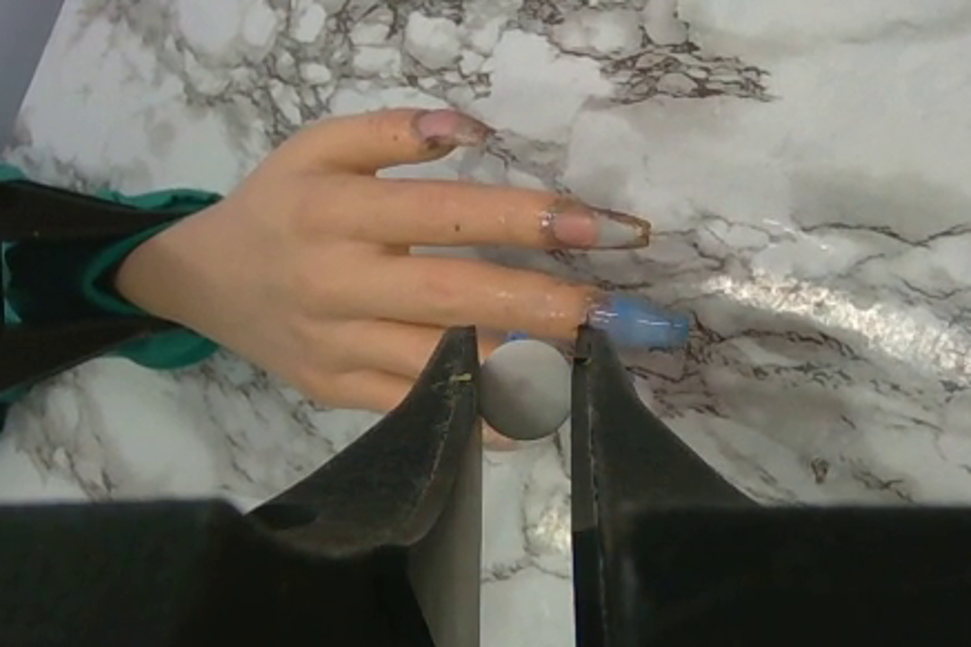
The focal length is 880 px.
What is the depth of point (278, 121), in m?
0.433
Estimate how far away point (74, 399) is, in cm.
48.2
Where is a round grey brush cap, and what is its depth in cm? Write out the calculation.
Position in the image: (527, 374)
Endpoints: (525, 341), (525, 439)
Apparent size = 439 - 341 = 98 px
Actual size ≈ 1.6 cm
Distance = focal length * actual size / apparent size = 880 * 1.6 / 98 = 14.4 cm
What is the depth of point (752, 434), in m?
0.261
